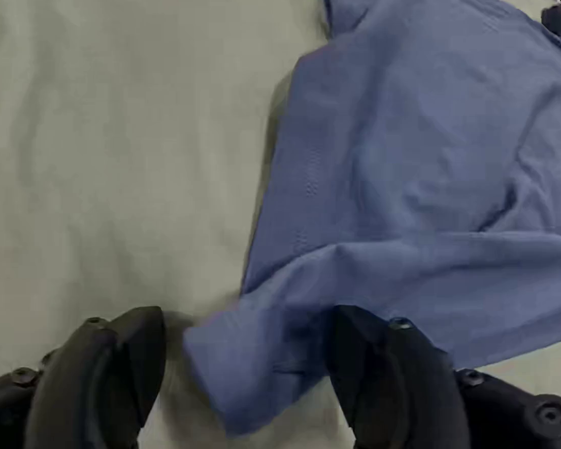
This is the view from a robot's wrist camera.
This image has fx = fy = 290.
Which has the larger depth value, the point at <406, 57> or the point at <139, 175>? Answer: the point at <406, 57>
How far from the camera would you say the point at <67, 40> is? Answer: 12.6 centimetres
Estimate how far from the lens the point at <465, 248> is. Answer: 17.2 centimetres
Is the point at <109, 189> located more distant from the camera compared to the point at <462, 248>? (Y/N) Answer: N
what is distance of the point at <250, 33> to the camera Answer: 14.5 centimetres
How far is the point at <67, 40> away from the point at <406, 57>? Answer: 24.7 centimetres
How far does the point at <250, 33> sit from the point at <462, 248>? Answer: 19.2 centimetres
